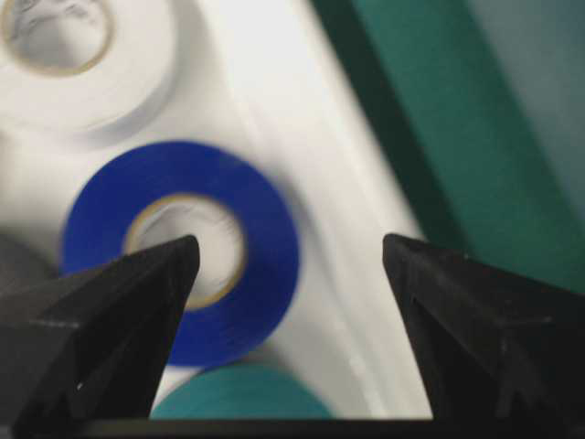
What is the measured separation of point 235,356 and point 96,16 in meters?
0.131

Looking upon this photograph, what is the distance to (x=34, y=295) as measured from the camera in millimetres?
101

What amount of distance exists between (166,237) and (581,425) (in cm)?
15.6

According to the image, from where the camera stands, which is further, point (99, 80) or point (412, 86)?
point (412, 86)

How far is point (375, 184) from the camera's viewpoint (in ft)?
0.611

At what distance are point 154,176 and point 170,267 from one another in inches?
2.82

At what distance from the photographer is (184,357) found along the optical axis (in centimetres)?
18.8

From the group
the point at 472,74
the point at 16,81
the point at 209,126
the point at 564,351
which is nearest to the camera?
the point at 564,351

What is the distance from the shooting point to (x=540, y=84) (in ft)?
0.803

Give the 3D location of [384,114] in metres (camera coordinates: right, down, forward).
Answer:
(0.037, -0.044, 0.232)

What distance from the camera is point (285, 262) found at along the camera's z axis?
0.199 m

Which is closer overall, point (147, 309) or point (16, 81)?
point (147, 309)

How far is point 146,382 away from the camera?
12.2 cm

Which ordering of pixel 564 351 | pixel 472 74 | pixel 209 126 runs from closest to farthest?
pixel 564 351, pixel 209 126, pixel 472 74

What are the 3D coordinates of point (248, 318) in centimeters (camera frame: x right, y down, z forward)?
(-1.3, 2.9, 19.3)

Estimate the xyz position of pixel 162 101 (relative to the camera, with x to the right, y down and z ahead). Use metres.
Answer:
(-0.045, -0.045, 0.213)

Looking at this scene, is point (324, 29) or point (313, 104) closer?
point (313, 104)

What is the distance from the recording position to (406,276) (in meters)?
0.136

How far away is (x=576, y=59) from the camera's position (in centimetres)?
24.9

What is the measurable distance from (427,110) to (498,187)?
0.041 meters

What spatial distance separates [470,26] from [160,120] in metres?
0.132

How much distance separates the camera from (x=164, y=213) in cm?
20.8

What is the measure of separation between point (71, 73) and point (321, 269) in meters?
0.109
